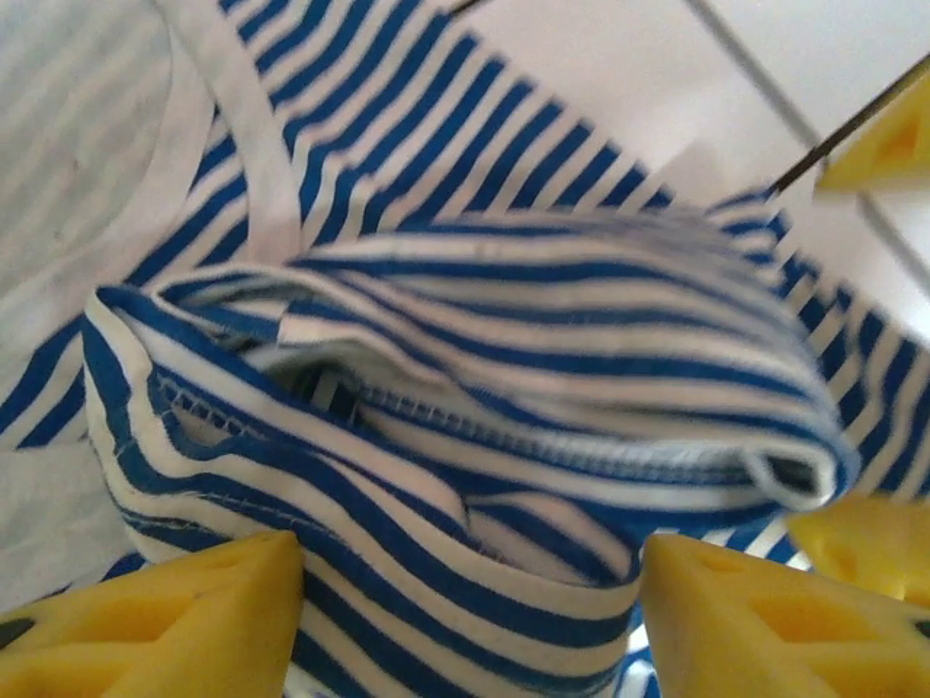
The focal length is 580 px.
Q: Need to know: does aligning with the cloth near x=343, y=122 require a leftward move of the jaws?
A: Yep
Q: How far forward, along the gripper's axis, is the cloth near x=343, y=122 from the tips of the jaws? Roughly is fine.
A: Estimated 9 centimeters.
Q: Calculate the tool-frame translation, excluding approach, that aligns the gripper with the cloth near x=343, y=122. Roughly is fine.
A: Move the gripper 3 centimeters left and 6 centimeters up.
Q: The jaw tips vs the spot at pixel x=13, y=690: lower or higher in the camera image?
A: In the camera image, the jaw tips appear higher than the spot at pixel x=13, y=690.
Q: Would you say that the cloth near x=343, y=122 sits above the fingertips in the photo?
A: Yep.
